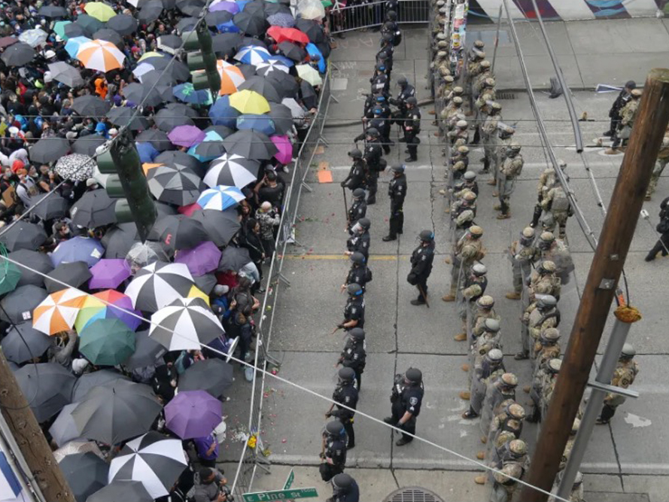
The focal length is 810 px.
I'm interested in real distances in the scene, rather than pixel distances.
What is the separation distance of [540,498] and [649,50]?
1515 cm

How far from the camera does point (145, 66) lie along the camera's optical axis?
1577cm

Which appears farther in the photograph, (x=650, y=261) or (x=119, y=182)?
(x=650, y=261)

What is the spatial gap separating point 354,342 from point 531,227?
3821 millimetres

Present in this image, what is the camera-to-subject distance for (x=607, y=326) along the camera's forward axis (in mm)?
11976

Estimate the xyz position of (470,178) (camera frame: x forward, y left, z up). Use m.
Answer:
(12.94, -2.17, 1.15)

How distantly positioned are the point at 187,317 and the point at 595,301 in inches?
200

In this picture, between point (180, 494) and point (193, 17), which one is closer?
point (180, 494)

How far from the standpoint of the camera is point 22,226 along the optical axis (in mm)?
11964

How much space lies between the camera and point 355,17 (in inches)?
843

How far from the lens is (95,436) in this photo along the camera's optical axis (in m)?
8.44

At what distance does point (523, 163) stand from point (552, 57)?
22.2ft

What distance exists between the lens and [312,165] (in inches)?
638

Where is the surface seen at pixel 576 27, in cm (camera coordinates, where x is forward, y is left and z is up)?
(2123, -631, 584)

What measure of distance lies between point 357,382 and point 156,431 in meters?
2.86

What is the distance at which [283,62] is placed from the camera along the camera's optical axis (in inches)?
629

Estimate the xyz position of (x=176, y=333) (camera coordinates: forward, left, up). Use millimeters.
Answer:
(9352, 1831, -950)

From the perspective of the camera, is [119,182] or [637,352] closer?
[119,182]

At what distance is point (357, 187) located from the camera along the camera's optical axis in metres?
14.1

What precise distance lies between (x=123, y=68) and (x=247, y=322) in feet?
27.6

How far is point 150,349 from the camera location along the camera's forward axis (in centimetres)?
976

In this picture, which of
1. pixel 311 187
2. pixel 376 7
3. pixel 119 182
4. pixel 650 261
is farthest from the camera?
pixel 376 7

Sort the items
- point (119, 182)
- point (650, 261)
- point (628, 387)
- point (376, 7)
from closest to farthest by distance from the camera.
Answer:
1. point (119, 182)
2. point (628, 387)
3. point (650, 261)
4. point (376, 7)
